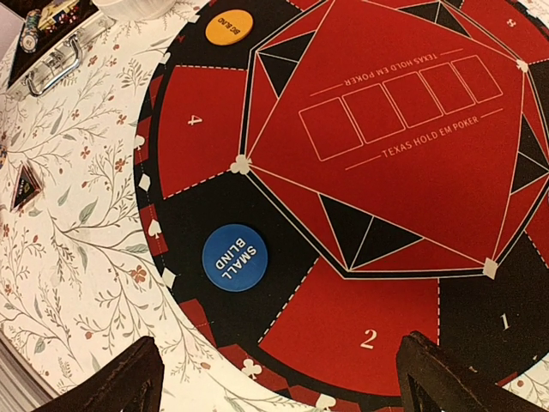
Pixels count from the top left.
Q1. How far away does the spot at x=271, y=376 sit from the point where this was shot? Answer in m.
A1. Approximately 0.186 m.

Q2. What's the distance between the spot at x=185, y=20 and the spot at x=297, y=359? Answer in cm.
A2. Approximately 34.6 cm.

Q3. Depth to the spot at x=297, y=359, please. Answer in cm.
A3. Approximately 18.6 cm.

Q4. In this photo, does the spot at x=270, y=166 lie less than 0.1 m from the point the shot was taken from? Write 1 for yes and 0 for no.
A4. 0

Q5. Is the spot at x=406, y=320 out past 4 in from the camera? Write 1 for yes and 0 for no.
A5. 1

